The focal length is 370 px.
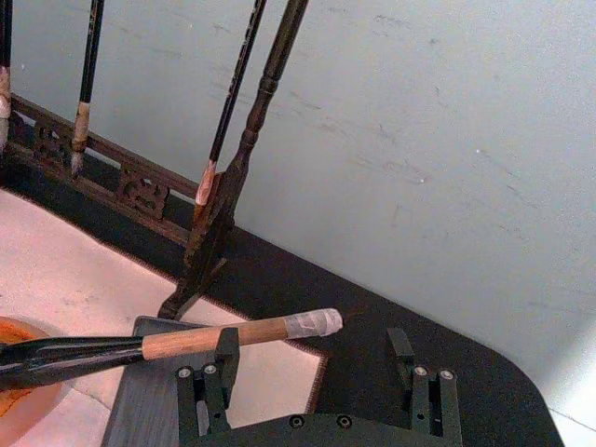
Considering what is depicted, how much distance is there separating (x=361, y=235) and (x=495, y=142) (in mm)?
177

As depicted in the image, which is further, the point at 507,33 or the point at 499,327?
the point at 499,327

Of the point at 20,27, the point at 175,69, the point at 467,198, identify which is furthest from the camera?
the point at 20,27

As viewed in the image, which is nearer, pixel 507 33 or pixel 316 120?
pixel 507 33

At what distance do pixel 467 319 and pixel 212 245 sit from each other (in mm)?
334

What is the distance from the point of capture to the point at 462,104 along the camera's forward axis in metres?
0.374

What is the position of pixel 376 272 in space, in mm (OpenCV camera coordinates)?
(102, 62, 466)

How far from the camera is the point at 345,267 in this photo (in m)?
0.476

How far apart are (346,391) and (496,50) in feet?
1.137

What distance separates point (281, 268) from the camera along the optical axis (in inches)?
17.28

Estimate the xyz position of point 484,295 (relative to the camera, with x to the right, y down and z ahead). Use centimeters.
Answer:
(22.7, 8.6, 43.8)

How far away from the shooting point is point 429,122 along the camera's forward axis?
1.273 feet

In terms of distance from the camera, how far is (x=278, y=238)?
1.596ft

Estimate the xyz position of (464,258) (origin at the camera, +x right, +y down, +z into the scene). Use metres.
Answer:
(0.198, 0.041, 0.430)

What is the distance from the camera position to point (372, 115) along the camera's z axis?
40.1 cm

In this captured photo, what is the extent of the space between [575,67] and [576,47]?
0.057 ft

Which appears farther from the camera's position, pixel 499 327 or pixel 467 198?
pixel 499 327

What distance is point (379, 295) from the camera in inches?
18.23

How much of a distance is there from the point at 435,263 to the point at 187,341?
334 millimetres

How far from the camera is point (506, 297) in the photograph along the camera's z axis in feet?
1.417

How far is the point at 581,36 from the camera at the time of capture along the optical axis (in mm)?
329

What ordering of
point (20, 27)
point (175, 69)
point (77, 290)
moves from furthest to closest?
point (20, 27), point (175, 69), point (77, 290)

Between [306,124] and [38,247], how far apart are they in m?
0.296
